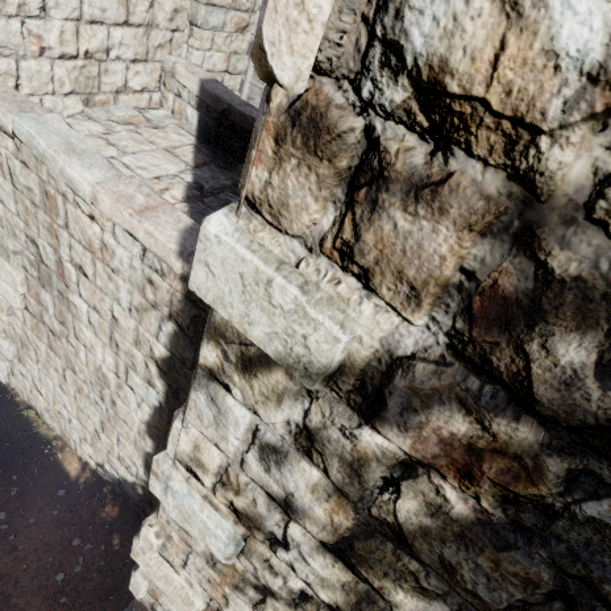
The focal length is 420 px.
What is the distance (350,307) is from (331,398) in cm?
38

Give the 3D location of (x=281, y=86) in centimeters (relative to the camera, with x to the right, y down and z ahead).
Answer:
(-6, -56, 107)

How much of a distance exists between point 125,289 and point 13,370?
16.4ft

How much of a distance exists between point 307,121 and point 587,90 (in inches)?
23.6

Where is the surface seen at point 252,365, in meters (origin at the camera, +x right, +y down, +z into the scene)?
(-0.21, 0.23, 1.62)

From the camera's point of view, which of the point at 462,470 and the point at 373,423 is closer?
the point at 462,470

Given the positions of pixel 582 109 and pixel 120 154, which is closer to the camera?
pixel 582 109

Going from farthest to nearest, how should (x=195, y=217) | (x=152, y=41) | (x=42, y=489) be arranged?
1. (x=42, y=489)
2. (x=152, y=41)
3. (x=195, y=217)

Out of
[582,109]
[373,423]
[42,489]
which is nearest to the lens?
[582,109]

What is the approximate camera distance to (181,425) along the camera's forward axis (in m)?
2.20

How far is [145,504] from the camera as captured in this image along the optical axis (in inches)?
266

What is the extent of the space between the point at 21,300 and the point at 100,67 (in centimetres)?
359

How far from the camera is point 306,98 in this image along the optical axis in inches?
41.5

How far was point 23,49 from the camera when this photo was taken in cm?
531

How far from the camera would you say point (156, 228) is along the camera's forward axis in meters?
3.74

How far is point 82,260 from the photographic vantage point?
15.1ft

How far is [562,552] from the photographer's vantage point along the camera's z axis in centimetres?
119

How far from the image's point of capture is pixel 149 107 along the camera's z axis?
723 centimetres

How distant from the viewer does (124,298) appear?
14.6 feet

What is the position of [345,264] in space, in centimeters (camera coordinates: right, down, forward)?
(11, -12, 119)

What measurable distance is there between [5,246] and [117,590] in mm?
5226

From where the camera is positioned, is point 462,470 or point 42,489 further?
point 42,489

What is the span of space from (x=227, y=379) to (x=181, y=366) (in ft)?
9.31
